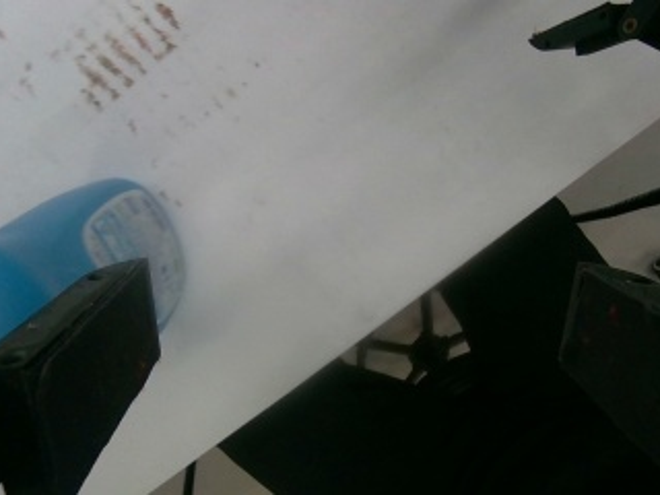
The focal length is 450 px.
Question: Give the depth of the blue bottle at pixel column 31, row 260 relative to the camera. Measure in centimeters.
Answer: About 12.7 cm from the camera.

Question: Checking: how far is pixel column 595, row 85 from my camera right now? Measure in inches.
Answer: 11.3 in.

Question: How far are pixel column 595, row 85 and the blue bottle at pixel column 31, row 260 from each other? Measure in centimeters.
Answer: The distance is about 31.9 cm.

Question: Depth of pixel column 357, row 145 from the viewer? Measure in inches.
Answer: Roughly 10.7 in from the viewpoint.

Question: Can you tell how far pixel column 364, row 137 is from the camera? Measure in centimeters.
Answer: The depth is 27.1 cm.

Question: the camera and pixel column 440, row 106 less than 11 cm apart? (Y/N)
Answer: N

